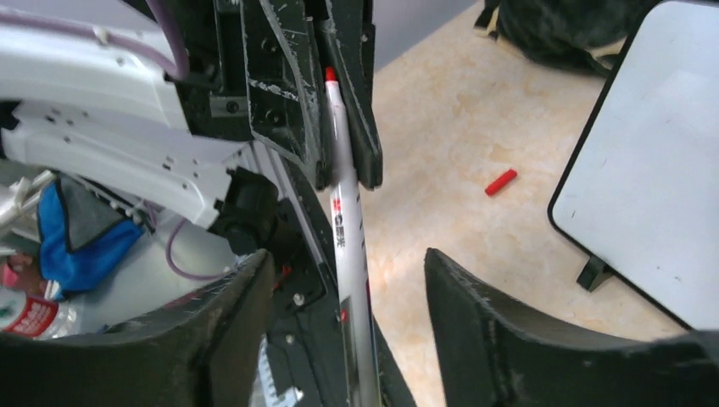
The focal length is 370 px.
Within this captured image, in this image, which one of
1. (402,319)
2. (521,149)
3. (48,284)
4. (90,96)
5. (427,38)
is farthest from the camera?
(48,284)

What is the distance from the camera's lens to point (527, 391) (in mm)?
68

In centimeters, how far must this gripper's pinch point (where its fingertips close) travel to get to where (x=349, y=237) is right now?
3.7

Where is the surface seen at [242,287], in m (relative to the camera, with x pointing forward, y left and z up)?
(0.113, 0.036, -0.025)

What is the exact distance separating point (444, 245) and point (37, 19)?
41.9 cm

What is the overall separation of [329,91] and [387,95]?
1.790ft

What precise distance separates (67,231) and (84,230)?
0.154 ft

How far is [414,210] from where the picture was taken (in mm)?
482

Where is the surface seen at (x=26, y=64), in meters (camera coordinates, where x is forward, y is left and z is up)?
(0.265, 0.243, 0.103)

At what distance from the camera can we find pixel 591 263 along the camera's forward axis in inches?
12.73

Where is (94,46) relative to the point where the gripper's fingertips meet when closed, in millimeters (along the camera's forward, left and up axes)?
(115, 189, 137)

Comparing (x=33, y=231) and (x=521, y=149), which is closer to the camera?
(x=521, y=149)

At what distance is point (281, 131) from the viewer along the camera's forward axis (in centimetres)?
15.3

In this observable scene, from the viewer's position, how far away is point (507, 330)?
0.253ft

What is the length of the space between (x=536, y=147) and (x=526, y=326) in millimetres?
427

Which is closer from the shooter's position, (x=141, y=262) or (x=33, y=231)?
(x=141, y=262)

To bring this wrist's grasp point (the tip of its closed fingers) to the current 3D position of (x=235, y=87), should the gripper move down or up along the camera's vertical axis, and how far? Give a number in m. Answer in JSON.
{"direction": "up", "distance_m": 0.077}

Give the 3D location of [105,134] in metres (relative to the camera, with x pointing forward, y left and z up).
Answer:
(0.359, 0.252, 0.071)

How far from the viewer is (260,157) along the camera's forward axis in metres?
0.70

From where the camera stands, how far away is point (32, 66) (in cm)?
26.6

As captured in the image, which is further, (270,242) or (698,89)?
(270,242)

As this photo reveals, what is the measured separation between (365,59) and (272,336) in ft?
1.33

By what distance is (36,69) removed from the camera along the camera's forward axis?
0.879 ft

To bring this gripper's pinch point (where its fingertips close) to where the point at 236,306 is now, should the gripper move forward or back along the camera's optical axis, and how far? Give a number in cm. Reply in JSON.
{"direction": "back", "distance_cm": 4.1}

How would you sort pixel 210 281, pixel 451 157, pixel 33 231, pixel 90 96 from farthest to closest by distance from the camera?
1. pixel 33 231
2. pixel 210 281
3. pixel 451 157
4. pixel 90 96

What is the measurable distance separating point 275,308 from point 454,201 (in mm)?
271

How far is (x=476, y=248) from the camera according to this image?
0.41 m
